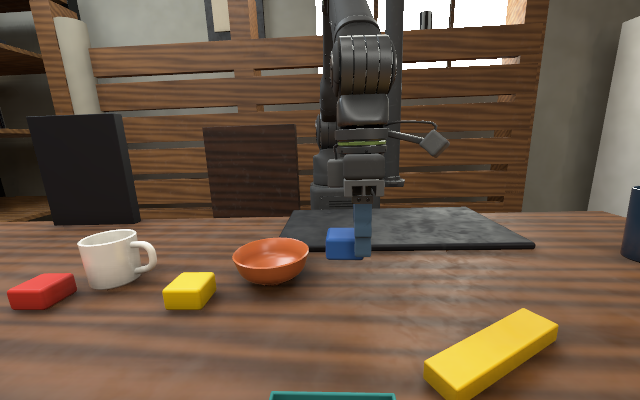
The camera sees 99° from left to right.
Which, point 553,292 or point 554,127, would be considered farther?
point 554,127

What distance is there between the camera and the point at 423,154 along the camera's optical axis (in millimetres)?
2000

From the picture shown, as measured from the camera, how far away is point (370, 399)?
0.213 metres

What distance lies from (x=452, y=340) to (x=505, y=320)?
61 mm

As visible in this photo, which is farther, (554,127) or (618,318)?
(554,127)

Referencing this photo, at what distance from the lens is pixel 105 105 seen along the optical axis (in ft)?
6.678

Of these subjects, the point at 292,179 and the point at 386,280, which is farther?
the point at 292,179

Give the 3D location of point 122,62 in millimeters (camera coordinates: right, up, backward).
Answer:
(-1415, 985, -1962)

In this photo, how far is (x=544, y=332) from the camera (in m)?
0.277

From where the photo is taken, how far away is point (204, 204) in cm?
280.1

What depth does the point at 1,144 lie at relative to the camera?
276.7 centimetres

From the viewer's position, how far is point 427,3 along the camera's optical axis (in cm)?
221.9

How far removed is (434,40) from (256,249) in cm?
198.2

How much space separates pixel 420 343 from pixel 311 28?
2677mm

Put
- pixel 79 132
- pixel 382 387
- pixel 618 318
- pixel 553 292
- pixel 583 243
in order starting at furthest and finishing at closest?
pixel 79 132 → pixel 583 243 → pixel 553 292 → pixel 618 318 → pixel 382 387

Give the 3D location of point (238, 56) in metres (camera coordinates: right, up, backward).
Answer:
(-0.570, 1.003, -1.914)

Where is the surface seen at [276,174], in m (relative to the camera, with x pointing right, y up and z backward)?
(-0.249, 0.146, -1.570)

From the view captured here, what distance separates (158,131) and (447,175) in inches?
85.95

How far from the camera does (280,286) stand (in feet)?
1.373

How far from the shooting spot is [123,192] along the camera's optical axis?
2.462 feet

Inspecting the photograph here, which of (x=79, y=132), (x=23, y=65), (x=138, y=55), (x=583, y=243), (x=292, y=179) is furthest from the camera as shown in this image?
(x=23, y=65)

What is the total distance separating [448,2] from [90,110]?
2874mm

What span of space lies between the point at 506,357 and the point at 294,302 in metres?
0.241
